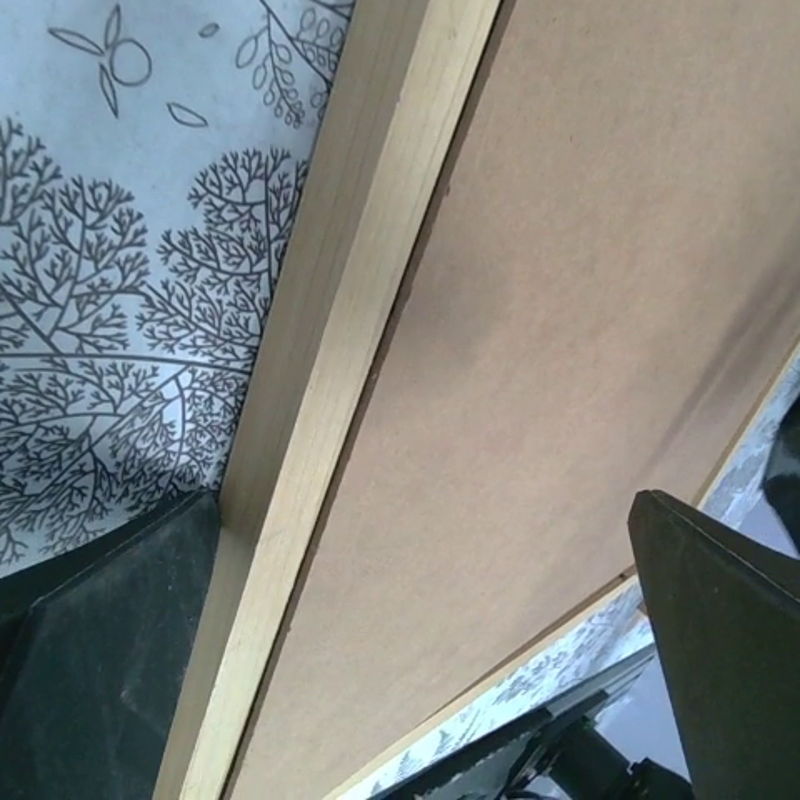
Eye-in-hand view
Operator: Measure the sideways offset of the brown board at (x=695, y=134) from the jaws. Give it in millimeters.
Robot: Roughly 76 mm right.
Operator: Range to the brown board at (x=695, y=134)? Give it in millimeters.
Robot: The depth is 205 mm.
